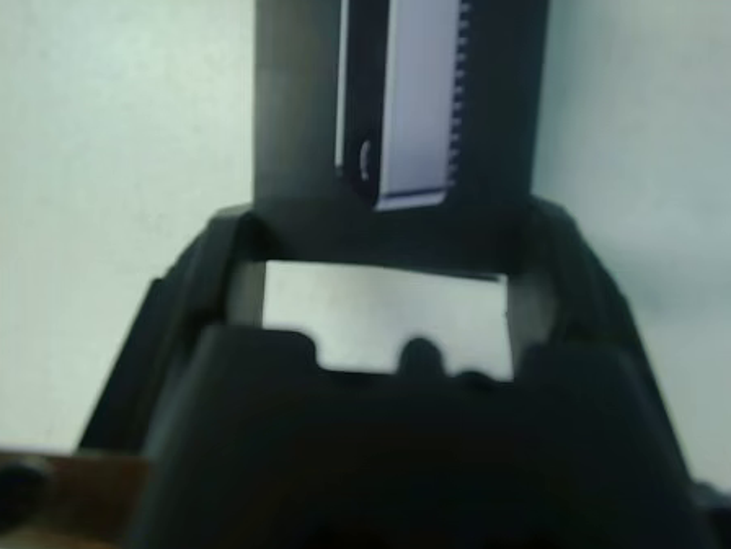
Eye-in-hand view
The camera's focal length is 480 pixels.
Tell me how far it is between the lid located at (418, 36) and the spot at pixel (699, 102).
3.4 in

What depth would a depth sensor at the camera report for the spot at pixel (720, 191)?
5.1 in

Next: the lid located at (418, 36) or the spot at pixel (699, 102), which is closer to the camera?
The lid located at (418, 36)

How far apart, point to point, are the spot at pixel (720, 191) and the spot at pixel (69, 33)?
7.6 in

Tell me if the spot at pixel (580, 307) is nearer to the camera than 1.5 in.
No

